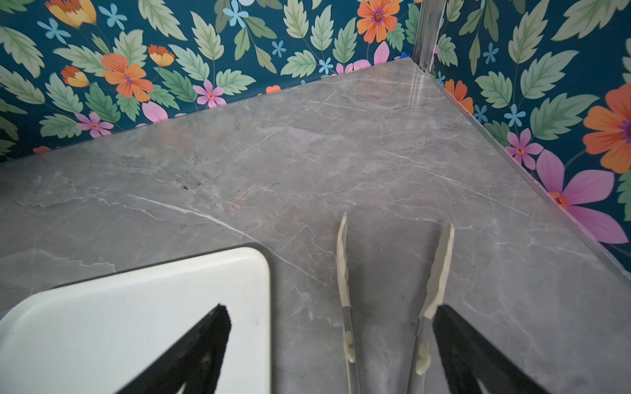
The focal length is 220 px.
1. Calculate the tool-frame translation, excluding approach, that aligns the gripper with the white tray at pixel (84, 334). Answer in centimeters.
left 26.0, then down 14.6
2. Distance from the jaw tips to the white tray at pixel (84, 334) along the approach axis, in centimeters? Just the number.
8.7
